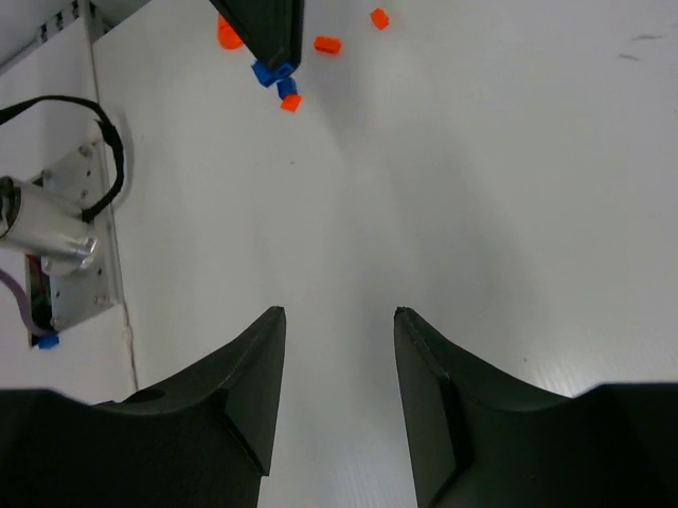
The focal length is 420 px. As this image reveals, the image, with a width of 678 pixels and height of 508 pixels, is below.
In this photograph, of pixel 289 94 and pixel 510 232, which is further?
pixel 289 94

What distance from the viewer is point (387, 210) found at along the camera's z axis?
322 mm

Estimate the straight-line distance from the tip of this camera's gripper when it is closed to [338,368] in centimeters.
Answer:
17.0

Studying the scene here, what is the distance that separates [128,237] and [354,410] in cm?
28.8

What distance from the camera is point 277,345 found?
0.13m

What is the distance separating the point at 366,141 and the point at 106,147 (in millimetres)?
311

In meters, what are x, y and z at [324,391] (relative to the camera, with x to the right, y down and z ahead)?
(-0.016, 0.098, 0.308)

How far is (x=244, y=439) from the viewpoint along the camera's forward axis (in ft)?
0.29

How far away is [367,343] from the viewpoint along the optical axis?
0.30 m

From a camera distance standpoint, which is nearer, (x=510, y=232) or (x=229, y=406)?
(x=229, y=406)

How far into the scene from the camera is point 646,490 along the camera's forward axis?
32 millimetres

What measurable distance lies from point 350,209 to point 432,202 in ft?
0.22

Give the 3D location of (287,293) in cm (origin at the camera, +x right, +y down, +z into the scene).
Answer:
(-4.8, 2.8, 33.8)

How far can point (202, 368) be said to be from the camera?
9.2 centimetres

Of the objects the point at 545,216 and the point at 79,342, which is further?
the point at 79,342

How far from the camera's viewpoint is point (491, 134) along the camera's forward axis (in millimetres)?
306

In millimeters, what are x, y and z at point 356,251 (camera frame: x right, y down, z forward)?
(8, -6, 324)

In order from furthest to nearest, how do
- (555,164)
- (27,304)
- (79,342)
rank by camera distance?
(27,304), (79,342), (555,164)

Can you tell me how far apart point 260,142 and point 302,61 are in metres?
0.09

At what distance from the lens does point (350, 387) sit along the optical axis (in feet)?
0.99

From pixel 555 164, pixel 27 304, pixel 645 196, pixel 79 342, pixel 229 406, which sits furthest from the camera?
pixel 27 304

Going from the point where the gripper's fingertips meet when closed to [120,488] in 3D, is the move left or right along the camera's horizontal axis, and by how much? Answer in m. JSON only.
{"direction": "left", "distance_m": 0.023}

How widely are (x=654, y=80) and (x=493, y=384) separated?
29.7 cm

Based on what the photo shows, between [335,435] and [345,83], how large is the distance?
28.9cm

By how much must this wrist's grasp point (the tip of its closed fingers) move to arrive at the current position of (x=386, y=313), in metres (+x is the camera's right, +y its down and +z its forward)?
(0.031, 0.018, 0.156)

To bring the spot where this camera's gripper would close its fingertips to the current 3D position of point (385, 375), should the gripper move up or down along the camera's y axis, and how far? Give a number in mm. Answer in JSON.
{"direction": "down", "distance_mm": 61}

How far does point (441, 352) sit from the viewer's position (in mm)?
101
